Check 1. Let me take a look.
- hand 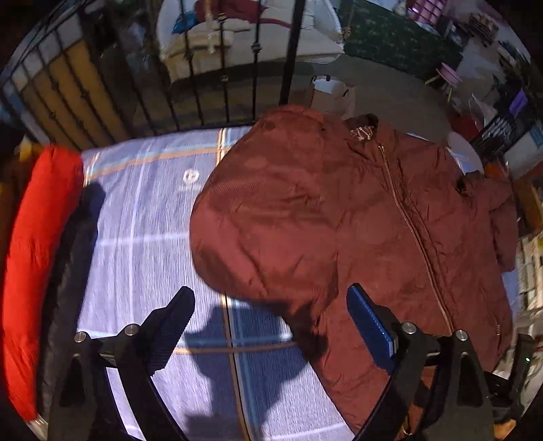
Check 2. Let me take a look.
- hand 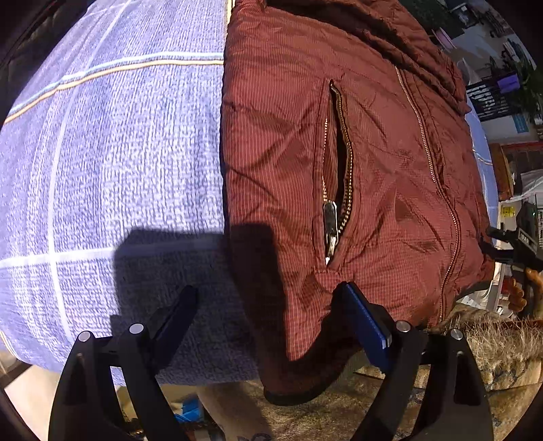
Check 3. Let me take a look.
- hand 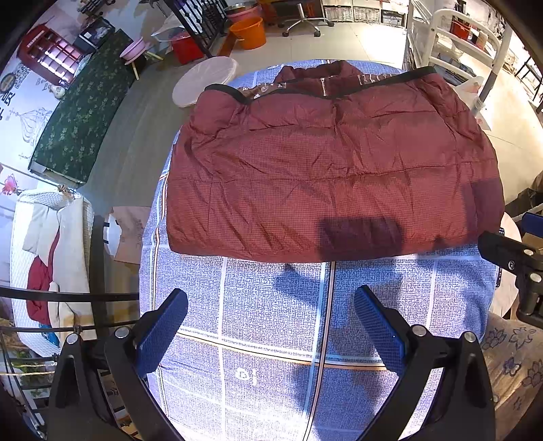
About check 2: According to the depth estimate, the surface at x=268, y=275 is 4.1 inches from the camera.
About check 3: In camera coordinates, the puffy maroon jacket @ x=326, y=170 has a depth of 9.0 inches.
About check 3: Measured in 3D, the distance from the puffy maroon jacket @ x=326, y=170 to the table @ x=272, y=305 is 7.9 inches.
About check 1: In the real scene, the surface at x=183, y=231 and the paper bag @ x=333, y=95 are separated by 36.0 inches, point to point.
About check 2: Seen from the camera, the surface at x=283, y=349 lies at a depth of 4.0 inches.
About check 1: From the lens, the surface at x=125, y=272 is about 9.9 inches away.
